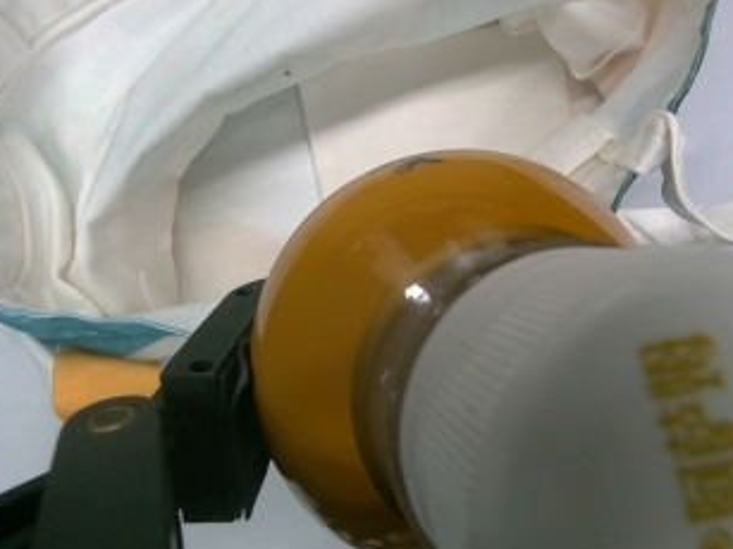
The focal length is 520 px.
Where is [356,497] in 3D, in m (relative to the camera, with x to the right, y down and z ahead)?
(-0.001, 0.036, 0.083)

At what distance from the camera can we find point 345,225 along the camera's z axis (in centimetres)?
8.5

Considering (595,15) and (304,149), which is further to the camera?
(304,149)

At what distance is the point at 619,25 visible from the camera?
0.797ft

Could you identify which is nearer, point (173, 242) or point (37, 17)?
point (37, 17)

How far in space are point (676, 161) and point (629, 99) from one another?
0.206 ft

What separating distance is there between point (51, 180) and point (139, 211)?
0.131ft

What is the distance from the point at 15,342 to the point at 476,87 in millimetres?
284

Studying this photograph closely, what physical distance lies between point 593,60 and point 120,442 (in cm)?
27.3

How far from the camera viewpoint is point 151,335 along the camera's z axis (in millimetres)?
210

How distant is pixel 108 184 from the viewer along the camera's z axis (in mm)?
204

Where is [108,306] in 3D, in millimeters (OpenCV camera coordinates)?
(-109, 14, 226)

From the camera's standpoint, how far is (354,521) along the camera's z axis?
0.278ft

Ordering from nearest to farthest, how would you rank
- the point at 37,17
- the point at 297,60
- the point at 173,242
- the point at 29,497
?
the point at 29,497, the point at 297,60, the point at 37,17, the point at 173,242

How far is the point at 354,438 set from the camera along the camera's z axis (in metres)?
0.081

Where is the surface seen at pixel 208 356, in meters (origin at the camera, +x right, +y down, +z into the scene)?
(-0.026, 0.014, 0.089)

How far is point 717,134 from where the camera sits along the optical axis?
317 mm

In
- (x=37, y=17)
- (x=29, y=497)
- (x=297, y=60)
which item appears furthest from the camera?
(x=37, y=17)

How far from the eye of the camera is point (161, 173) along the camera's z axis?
9.87 inches

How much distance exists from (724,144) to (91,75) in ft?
1.192

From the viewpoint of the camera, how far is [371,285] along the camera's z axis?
8.0 cm

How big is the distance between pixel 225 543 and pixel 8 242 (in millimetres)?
198
